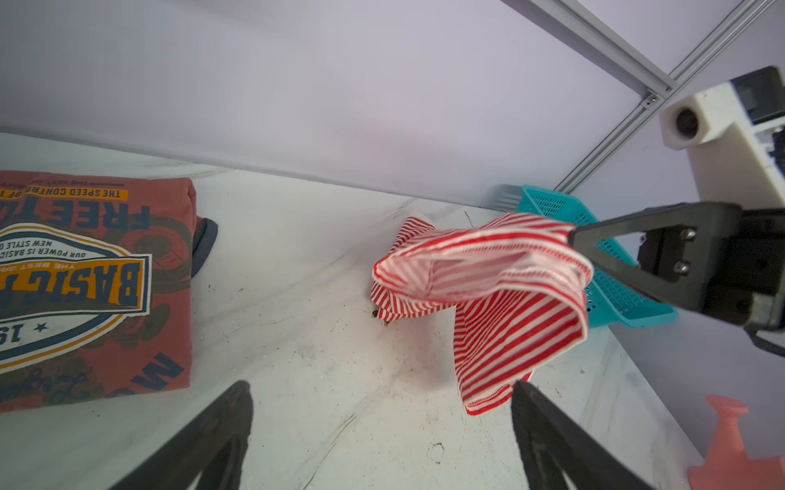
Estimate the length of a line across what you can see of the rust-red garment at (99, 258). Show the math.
Actual span ≈ 21.1 cm
Opposite edges: (99, 177), (99, 397)
Span in pixels = 397 - 177 = 220 px
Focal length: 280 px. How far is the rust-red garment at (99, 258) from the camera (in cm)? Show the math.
Depth = focal length × actual span / span in pixels = 280 × 21.1 / 220 = 26.9 cm
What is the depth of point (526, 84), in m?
0.530
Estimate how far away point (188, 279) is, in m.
0.296
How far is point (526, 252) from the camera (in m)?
0.194
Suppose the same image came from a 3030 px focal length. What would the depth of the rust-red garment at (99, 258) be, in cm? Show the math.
Depth = focal length × actual span / span in pixels = 3030 × 21.1 / 220 = 290.6 cm
